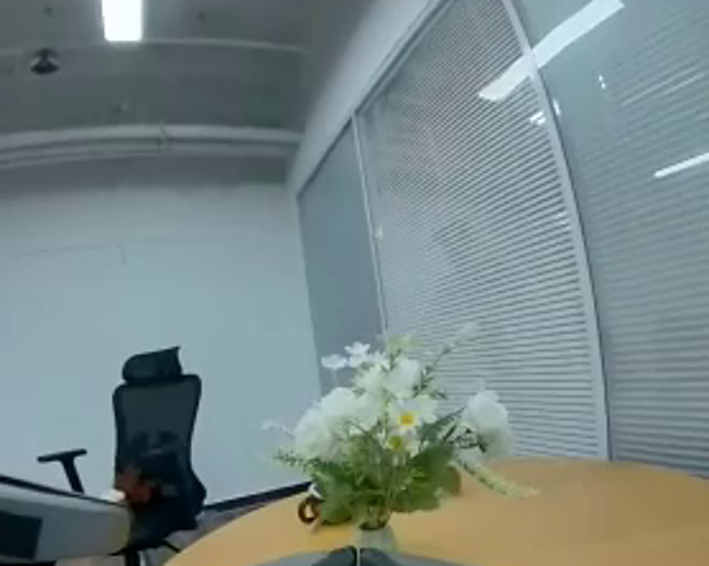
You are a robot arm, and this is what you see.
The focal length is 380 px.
please estimate depth for the flowers seen at 396,416
A. 29.5 inches
B. 17.4 inches
C. 10.3 inches
Answer:
C.
Which is farther away in this picture, the surface at 118,133 or the surface at 434,457?
A. the surface at 118,133
B. the surface at 434,457
Answer:
A.
What's the depth of the surface at 383,444 in this frame?
A. 3.5 inches
B. 6.0 inches
C. 18.2 inches
D. 10.5 inches
Answer:
D.
Which has the lower depth value, the surface at 684,335 or the surface at 172,449?
A. the surface at 684,335
B. the surface at 172,449
Answer:
A.
Would you say the surface at 276,177 sits under 53 inches away from the camera?
A. No
B. Yes
Answer:
A.
Say the depth of the surface at 108,146.
A. 43.2 inches
B. 94.6 inches
Answer:
B.
